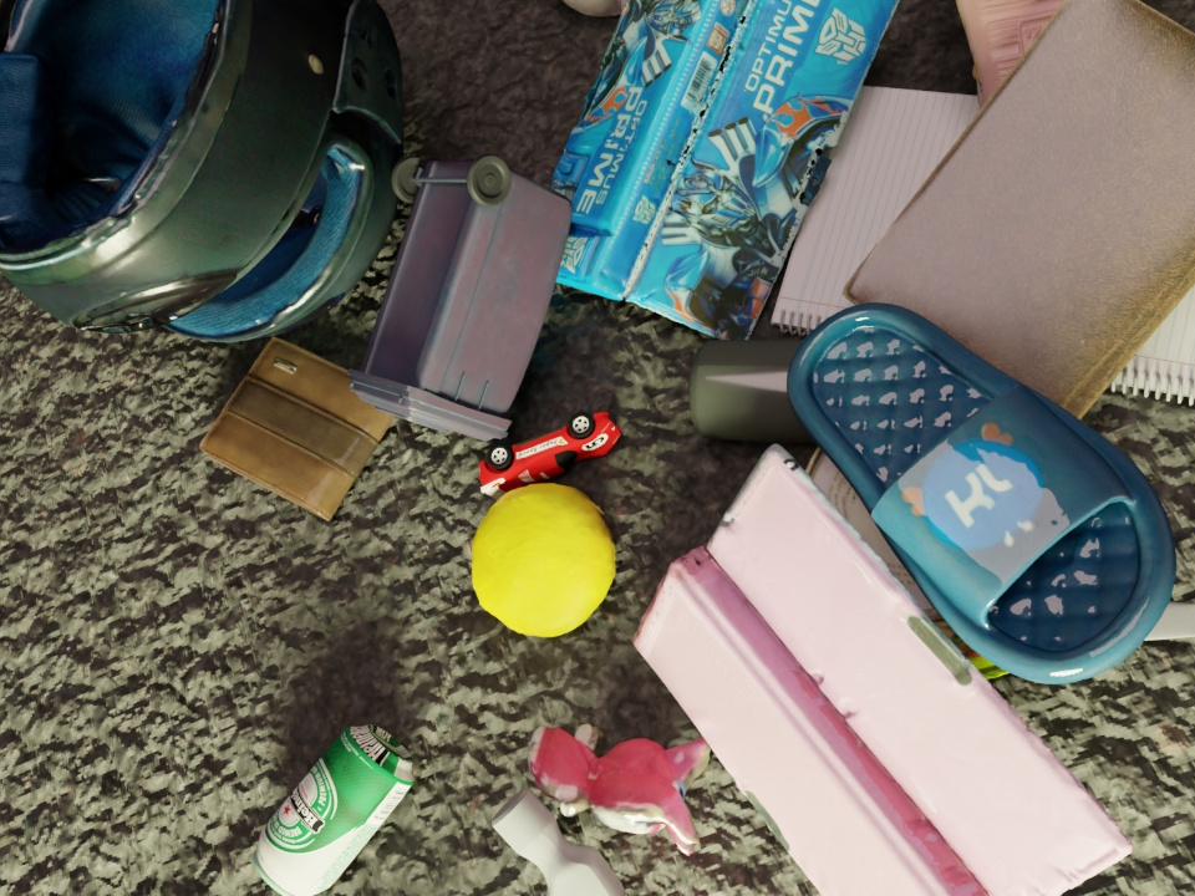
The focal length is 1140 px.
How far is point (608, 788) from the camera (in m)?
0.609
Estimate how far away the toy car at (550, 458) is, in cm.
71.1
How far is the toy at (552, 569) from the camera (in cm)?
69.1
